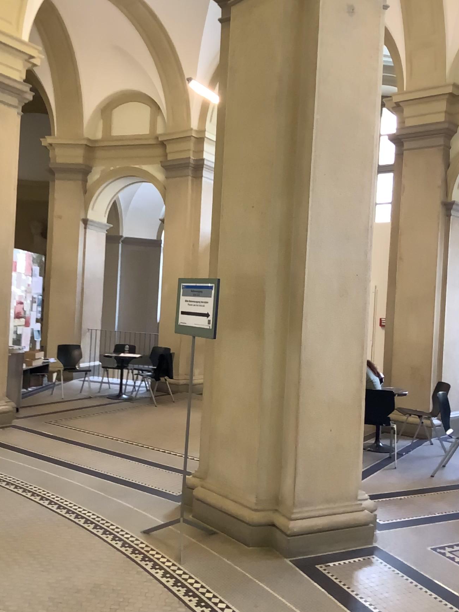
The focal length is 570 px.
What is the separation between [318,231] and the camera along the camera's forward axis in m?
3.88

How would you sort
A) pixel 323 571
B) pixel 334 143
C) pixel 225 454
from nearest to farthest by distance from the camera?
pixel 323 571, pixel 334 143, pixel 225 454

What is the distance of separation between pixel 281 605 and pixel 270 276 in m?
2.02

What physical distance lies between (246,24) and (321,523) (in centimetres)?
365

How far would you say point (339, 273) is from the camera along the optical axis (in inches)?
157

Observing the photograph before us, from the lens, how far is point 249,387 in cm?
409

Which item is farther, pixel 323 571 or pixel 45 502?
pixel 45 502

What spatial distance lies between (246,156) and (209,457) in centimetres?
227

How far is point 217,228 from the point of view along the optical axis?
4368mm

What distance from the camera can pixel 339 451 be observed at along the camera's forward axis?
13.3 ft

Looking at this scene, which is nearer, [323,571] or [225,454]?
[323,571]

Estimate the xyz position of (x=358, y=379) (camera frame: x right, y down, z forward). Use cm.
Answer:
(93, 53, 410)

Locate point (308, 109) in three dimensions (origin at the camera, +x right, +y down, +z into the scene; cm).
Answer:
(53, -134, 384)

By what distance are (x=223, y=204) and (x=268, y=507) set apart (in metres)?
2.25

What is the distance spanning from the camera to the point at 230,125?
4.35 meters

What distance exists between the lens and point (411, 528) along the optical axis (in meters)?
4.26

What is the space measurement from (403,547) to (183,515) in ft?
5.17

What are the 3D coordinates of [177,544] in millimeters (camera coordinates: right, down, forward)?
(-344, 1586, 3760)

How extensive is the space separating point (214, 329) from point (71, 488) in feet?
6.26

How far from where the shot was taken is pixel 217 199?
4.40 meters

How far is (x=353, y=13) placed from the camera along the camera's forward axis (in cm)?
396

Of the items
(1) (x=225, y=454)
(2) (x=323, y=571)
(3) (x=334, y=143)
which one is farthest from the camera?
(1) (x=225, y=454)

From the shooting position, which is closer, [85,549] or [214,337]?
[85,549]
